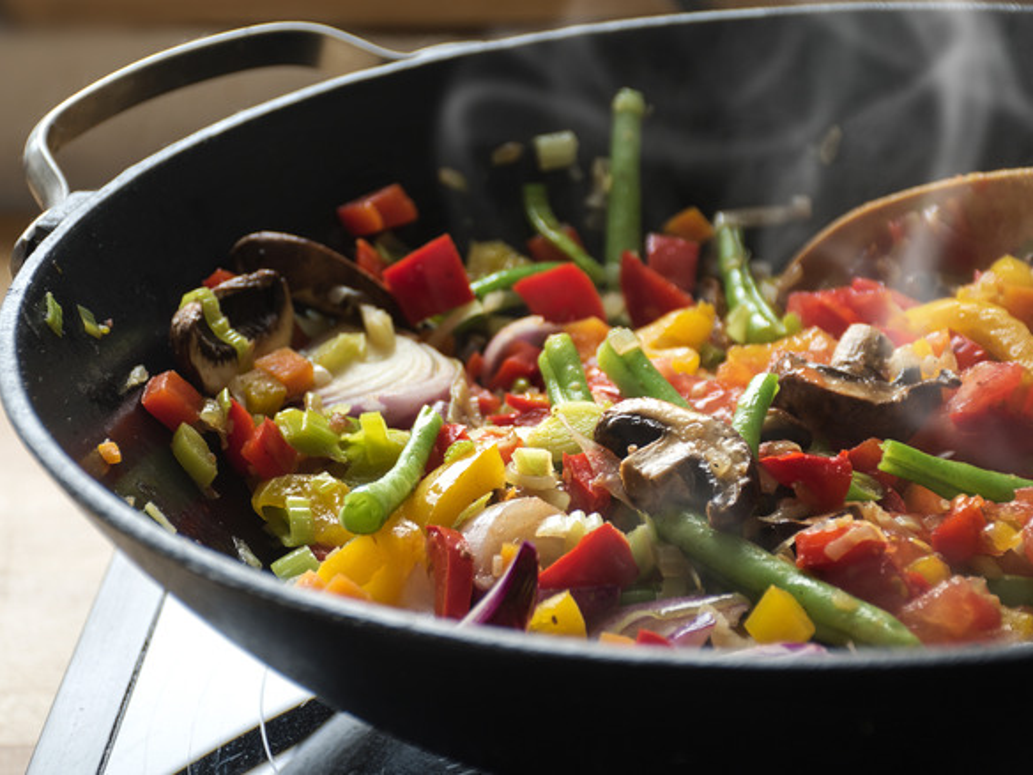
sensor-to-red bell pepper piece near 593,563 distance:
12.5 inches
depth reading for the sliced mushroom near 855,402:
14.0 inches
